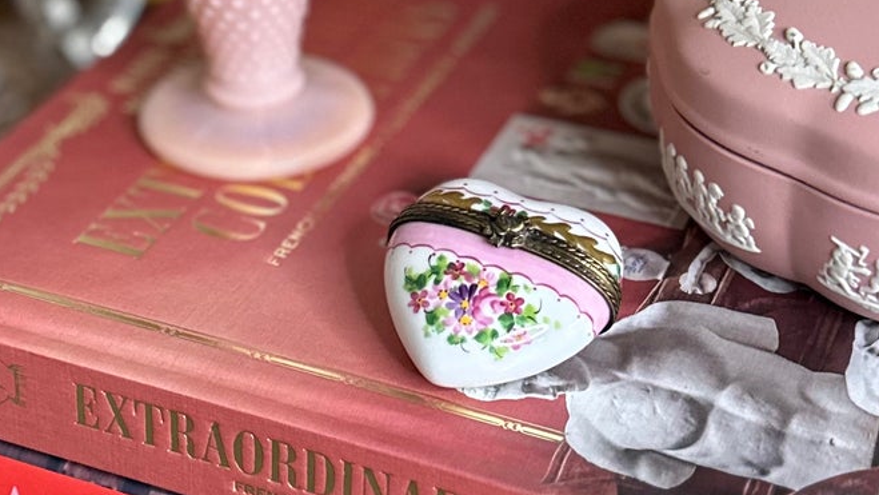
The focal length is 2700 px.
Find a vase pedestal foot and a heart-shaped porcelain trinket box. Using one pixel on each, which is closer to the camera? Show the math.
Vase pedestal foot: at (258, 128), depth ≈ 54.4 cm
Heart-shaped porcelain trinket box: at (496, 283), depth ≈ 47.0 cm
Comparison: 47.0 < 54.4
Closer: heart-shaped porcelain trinket box
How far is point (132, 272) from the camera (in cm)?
50.8
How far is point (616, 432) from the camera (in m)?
0.463
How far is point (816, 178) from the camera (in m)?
0.465
